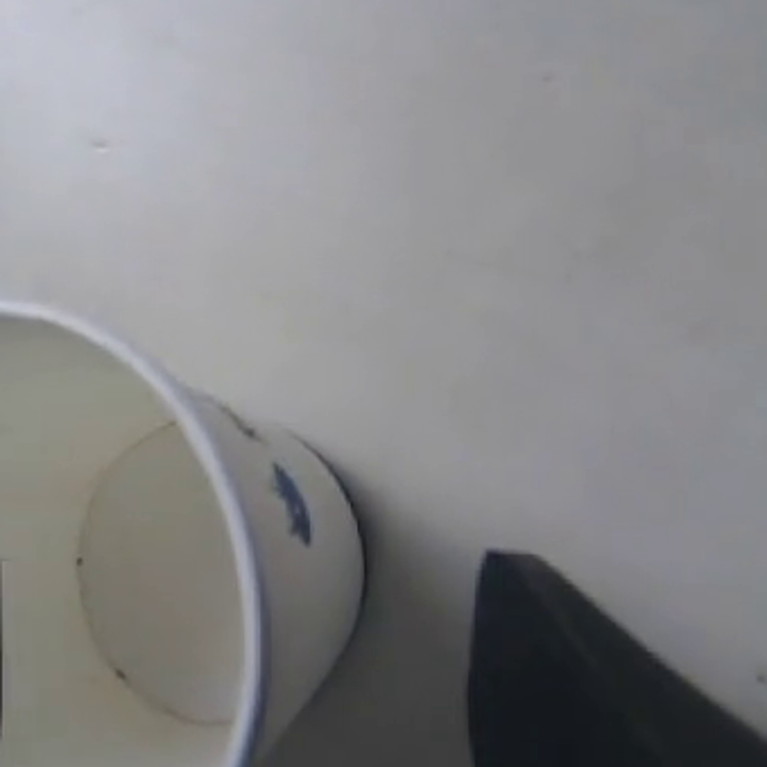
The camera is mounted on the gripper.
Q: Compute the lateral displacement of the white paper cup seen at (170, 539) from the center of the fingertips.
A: 12 mm left
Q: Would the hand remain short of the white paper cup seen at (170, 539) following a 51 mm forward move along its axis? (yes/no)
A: yes
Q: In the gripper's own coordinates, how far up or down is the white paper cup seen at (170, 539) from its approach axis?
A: 33 mm down
